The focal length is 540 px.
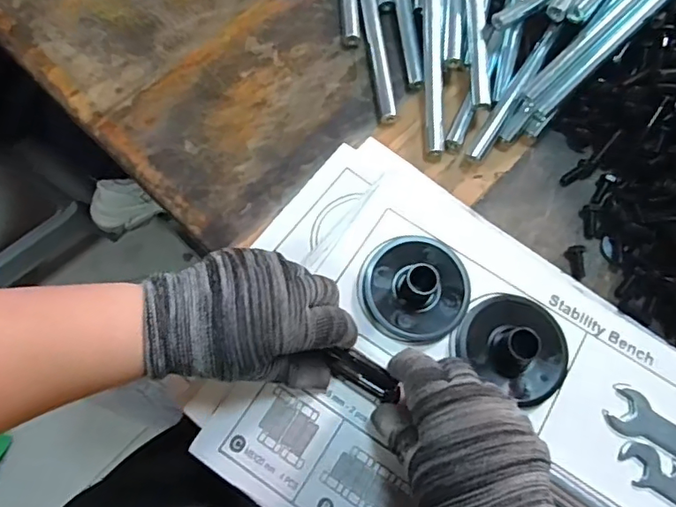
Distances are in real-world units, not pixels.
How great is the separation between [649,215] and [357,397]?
10.32 inches

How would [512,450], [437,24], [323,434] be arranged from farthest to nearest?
[437,24], [323,434], [512,450]

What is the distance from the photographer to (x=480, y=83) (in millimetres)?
438

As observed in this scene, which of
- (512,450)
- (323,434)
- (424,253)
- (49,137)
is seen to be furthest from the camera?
(49,137)

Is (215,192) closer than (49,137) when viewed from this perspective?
Yes

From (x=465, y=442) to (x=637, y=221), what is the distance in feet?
0.809

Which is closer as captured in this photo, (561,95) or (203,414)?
(203,414)

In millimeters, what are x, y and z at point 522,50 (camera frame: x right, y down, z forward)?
(167, -182, 467)

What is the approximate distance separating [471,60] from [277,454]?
345 millimetres

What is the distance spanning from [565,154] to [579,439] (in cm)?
23.1

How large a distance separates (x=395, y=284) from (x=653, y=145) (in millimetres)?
235

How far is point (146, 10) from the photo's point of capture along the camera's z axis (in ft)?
1.657

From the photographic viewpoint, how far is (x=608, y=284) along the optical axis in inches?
16.28

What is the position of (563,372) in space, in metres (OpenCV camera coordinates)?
(0.149, 0.077, 0.355)

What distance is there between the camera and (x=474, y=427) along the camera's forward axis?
27.0 cm

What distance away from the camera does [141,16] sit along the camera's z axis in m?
0.501

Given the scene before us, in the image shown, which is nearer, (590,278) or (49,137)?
(590,278)

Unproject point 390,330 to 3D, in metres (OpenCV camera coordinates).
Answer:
(0.036, 0.050, 0.361)

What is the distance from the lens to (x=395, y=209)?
0.391 meters

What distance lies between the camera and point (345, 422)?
13.60 inches

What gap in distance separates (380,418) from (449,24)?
0.334 meters

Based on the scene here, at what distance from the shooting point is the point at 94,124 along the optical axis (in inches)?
18.00

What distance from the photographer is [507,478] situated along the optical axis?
0.265m
